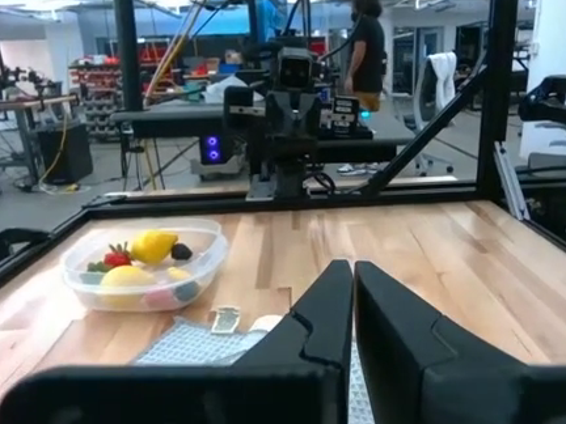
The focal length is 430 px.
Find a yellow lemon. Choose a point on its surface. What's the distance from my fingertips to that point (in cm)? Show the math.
Where the fingertips would meet: at (352, 278), depth ≈ 11.0 cm
Yellow lemon: at (153, 244), depth ≈ 51.2 cm
Forward = object depth − fingertip depth = 51.2 − 11.0 = 40.2 cm
Right of the fingertips ≈ -20.2 cm
Down from the fingertips ≈ 2.9 cm
Total distance = √(forward² + right² + down²) = √(40.2² + (-20.2)² + 2.9²) = 45.1 cm
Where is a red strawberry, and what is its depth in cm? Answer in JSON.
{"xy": [115, 259], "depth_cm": 49.9}
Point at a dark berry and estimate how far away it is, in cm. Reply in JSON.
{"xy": [180, 253], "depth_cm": 52.9}
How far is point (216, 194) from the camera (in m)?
0.829
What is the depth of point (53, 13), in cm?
416.6
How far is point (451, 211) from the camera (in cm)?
74.0
